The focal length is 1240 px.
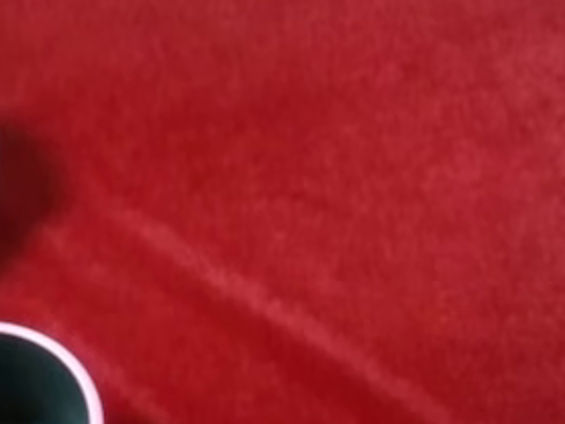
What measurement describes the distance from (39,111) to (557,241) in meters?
0.220

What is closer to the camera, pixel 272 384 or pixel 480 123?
pixel 272 384

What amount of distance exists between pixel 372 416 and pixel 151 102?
179mm

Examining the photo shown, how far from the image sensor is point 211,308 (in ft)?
1.495

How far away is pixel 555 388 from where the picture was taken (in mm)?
435

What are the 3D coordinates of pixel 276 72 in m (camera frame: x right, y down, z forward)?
(-0.003, -0.061, 0.543)

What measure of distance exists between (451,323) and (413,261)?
1.21 inches

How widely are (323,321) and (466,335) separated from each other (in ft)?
0.166

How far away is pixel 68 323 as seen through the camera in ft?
1.481

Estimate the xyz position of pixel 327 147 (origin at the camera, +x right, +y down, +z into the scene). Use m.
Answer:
(0.018, -0.026, 0.512)

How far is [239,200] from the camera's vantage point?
492 millimetres

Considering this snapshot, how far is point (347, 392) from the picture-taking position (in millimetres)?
432

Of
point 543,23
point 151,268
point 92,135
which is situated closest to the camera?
point 151,268

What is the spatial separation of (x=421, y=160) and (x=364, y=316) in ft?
0.275

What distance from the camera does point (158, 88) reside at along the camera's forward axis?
1.760 feet

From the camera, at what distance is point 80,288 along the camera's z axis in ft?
1.517

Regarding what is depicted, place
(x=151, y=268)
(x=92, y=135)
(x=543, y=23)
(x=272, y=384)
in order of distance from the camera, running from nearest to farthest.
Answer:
(x=272, y=384) → (x=151, y=268) → (x=92, y=135) → (x=543, y=23)

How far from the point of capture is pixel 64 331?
449 mm

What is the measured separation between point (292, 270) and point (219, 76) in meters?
0.114

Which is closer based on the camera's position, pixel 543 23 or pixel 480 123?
pixel 480 123

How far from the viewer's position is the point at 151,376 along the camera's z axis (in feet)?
1.429

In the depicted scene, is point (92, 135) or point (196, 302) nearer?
point (196, 302)

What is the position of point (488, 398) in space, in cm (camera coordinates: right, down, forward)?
(7.0, 6.4, 43.1)
